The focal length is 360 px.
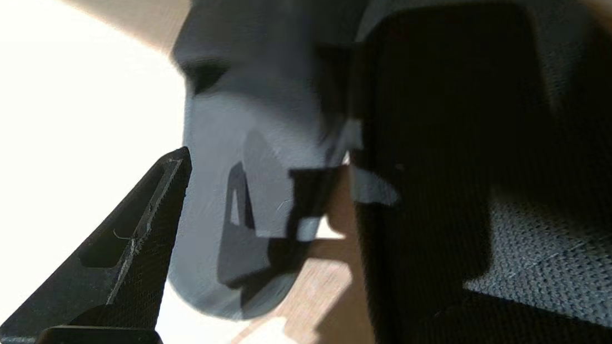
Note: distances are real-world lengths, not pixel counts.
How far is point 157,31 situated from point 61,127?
0.086 metres

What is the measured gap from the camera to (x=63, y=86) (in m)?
0.211

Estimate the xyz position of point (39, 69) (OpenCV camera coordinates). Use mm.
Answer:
(-160, -62, 212)

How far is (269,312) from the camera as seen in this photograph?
20.4 centimetres

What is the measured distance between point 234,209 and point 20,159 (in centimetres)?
17.6

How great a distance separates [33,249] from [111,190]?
76 mm

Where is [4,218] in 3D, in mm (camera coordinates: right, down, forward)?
(-199, 31, 234)

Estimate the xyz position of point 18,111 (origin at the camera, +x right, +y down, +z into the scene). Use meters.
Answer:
(-0.179, -0.038, 0.220)

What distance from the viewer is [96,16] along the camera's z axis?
0.655 ft

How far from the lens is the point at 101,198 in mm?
217

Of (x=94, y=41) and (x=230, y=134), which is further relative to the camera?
(x=94, y=41)

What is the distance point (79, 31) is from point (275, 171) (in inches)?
6.21

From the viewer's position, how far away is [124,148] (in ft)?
0.684

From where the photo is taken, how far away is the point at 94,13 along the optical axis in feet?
0.654

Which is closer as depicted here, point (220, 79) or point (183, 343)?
point (220, 79)

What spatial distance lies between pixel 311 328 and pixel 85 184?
161 millimetres

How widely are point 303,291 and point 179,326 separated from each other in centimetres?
8.4

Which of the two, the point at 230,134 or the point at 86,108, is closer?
the point at 230,134

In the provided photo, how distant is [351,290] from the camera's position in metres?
0.193

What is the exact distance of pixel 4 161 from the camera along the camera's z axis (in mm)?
227

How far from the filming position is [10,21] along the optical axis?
211 millimetres
